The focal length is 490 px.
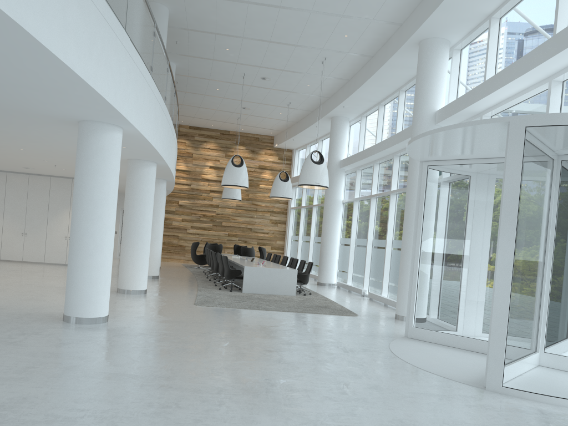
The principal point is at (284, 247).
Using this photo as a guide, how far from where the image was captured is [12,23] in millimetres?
3961

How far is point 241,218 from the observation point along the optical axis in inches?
969

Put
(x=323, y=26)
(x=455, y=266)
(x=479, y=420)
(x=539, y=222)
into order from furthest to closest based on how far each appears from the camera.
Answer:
(x=323, y=26), (x=455, y=266), (x=539, y=222), (x=479, y=420)

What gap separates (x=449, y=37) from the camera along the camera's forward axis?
10.5 metres

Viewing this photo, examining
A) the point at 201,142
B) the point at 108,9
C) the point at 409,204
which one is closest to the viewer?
the point at 108,9

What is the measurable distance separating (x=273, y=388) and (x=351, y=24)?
9.43 meters

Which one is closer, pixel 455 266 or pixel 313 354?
pixel 313 354

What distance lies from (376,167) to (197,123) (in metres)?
11.0

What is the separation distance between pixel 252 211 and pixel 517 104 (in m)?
17.2

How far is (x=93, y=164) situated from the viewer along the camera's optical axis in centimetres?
747

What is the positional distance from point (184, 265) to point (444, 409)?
18.5 meters

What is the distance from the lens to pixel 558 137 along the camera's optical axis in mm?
5415

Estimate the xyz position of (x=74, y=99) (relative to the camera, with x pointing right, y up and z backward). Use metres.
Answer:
(-2.67, 1.88, -6.26)

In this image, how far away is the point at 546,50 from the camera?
6.76 m

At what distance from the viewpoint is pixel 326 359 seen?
21.6 ft

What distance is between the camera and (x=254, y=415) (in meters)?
4.27

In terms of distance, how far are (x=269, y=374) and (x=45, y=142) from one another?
7327 mm

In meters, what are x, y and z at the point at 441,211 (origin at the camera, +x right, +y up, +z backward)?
(2.69, 0.62, -8.42)

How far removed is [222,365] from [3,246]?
14.3 m

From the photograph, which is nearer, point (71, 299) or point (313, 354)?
point (313, 354)

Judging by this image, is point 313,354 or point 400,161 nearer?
point 313,354

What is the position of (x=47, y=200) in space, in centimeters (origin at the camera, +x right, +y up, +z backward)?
(-820, 162, -1710)

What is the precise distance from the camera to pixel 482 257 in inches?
312
